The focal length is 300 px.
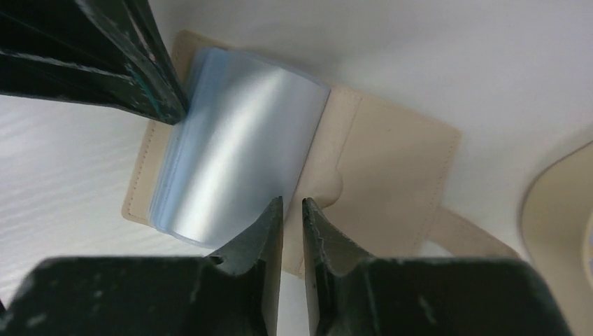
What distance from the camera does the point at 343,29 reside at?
0.159 m

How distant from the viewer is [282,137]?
0.489ft

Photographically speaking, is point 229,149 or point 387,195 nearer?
point 229,149

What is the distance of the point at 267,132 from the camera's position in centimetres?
14.6

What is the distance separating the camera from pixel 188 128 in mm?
150

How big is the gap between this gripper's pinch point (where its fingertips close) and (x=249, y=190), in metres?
0.022

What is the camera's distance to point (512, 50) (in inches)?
6.43

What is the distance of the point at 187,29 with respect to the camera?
0.156 meters

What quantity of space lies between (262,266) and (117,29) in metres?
0.081

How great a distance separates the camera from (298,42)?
0.159m

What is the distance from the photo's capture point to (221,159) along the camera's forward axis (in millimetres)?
146

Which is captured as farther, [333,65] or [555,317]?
[333,65]

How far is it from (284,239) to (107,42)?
4.92 inches

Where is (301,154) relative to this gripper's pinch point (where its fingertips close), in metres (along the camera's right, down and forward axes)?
(0.005, -0.025, 0.010)

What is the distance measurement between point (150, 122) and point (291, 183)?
8.3 cm

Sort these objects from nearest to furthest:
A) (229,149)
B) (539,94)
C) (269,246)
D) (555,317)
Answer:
(555,317)
(269,246)
(229,149)
(539,94)

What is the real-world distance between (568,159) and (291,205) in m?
0.155

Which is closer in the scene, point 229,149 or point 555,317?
point 555,317

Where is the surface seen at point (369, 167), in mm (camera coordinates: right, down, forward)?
(42, -1, 170)

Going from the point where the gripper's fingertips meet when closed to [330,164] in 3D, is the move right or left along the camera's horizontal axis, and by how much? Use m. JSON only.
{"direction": "right", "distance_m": 0.021}

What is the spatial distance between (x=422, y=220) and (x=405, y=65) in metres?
0.088

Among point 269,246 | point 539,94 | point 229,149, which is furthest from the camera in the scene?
point 539,94

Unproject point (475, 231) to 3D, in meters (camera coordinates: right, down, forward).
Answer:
(0.107, 0.037, 0.178)

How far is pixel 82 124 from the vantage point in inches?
6.35

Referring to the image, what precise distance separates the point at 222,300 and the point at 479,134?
17.4cm

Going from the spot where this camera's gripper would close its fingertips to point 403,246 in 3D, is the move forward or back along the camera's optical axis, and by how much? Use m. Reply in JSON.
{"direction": "forward", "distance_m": 0.028}

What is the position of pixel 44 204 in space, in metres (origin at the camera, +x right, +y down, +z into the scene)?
(-0.140, 0.019, 0.167)
